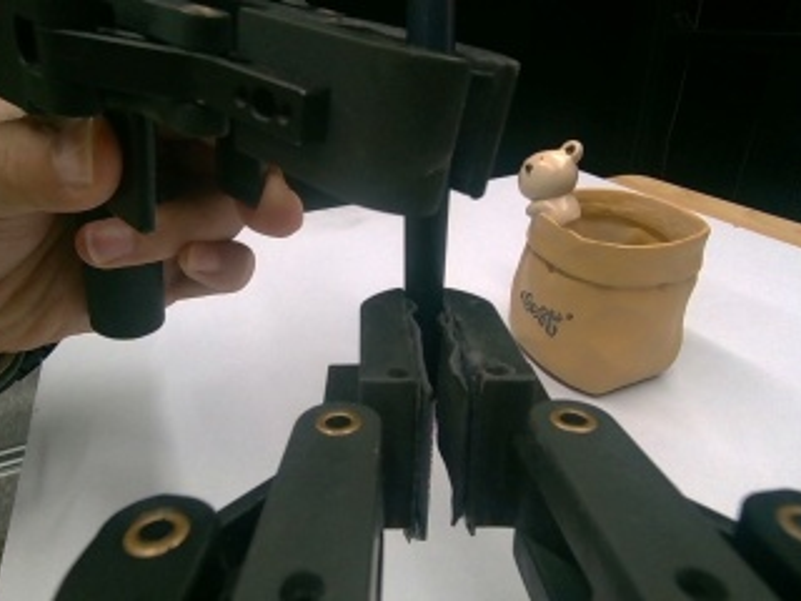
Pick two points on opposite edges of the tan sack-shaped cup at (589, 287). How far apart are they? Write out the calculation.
Real span ≈ 7.4 cm
Endpoints: (519, 270), (684, 311)
Span in the image = √((684 - 519)² + (311 - 270)²) = 170 px
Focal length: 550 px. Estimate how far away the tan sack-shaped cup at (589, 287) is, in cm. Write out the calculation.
Distance = focal length × real span / span in the image = 550 × 7.4 / 170 = 23.9 cm
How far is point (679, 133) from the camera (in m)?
1.340
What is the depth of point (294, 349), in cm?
29.9
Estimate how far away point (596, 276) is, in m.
0.227
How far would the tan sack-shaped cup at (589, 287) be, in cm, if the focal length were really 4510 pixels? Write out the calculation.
Distance = focal length × real span / span in the image = 4510 × 7.4 / 170 = 196.3 cm
